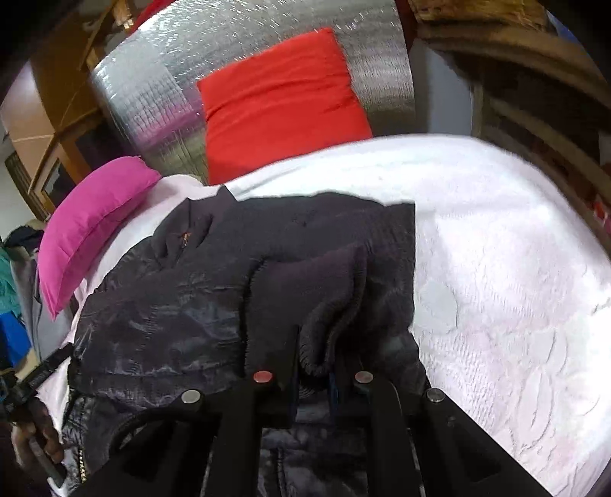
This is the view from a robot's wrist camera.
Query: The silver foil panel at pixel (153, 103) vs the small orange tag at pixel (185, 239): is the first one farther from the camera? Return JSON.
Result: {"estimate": true}
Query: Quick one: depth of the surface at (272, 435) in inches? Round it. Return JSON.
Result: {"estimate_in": 4}
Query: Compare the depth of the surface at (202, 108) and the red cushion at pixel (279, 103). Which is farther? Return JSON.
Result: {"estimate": "surface at (202, 108)"}
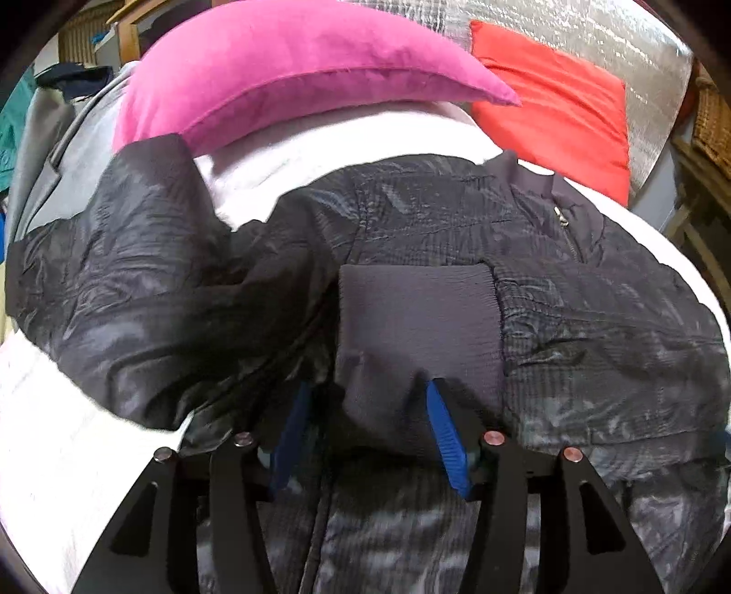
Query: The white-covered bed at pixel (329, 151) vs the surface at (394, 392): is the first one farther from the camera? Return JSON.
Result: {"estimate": true}
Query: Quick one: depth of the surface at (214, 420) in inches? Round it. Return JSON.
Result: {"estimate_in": 4}
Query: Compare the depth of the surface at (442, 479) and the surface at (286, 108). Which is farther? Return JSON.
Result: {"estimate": "surface at (286, 108)"}
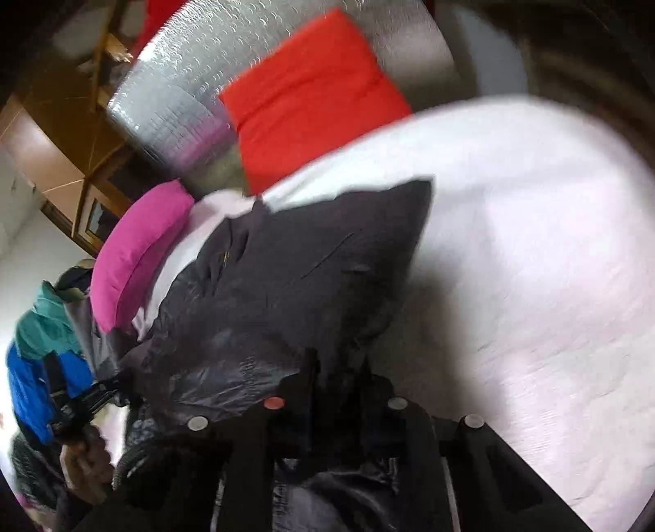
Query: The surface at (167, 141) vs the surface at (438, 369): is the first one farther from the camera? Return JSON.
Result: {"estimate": true}
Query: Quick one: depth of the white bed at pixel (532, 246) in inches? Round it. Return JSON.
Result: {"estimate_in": 5}
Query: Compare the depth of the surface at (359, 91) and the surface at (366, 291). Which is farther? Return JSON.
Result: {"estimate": "surface at (359, 91)"}
